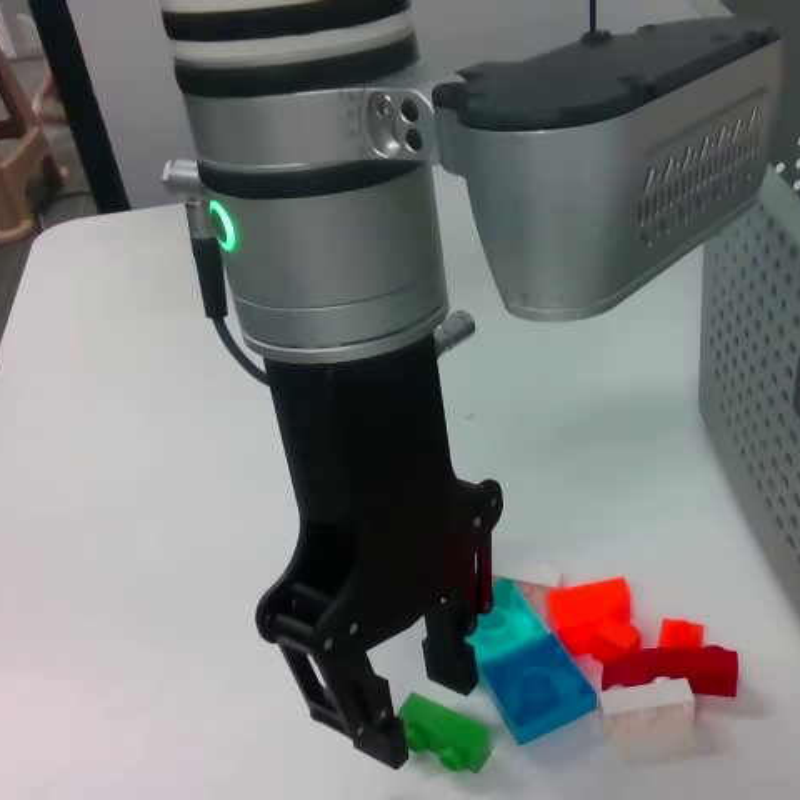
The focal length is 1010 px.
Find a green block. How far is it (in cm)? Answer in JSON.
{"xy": [449, 734], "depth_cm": 34.7}
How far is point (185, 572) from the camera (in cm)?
43.3
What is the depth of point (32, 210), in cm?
234.1
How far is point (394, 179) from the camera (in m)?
0.23
